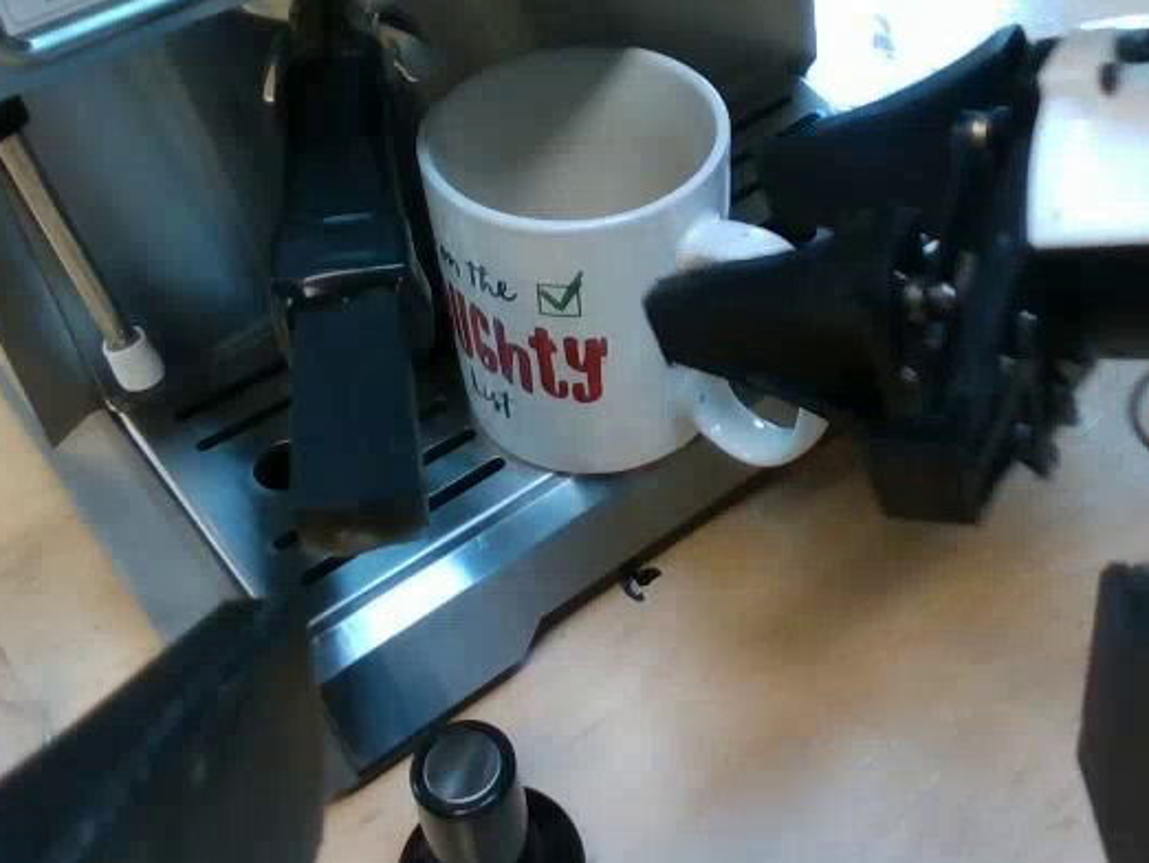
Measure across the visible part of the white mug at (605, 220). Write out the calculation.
Physical size ≈ 11.8 cm
Endpoints: (570, 50), (654, 460)
Size in pixels = sqrt((654 - 570)^2 + (460 - 50)^2) = 419 px
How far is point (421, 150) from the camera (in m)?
0.34
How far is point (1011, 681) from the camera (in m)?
0.40
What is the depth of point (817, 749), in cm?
38.5
